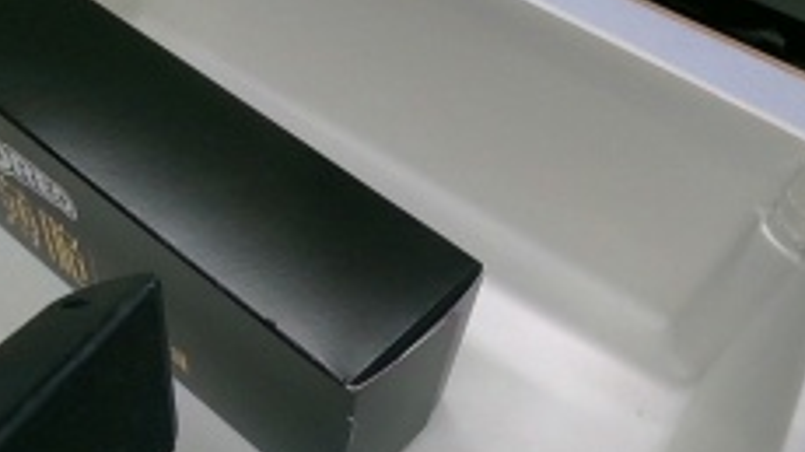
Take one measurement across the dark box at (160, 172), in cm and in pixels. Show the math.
True span ≈ 6.9 cm
Opposite edges: (66, 281), (227, 96)
Apparent span = √((227 − 66)² + (281 − 96)²) = 245 px
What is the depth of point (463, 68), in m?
0.251
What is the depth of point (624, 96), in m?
0.227
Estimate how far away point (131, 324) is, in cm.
8.1
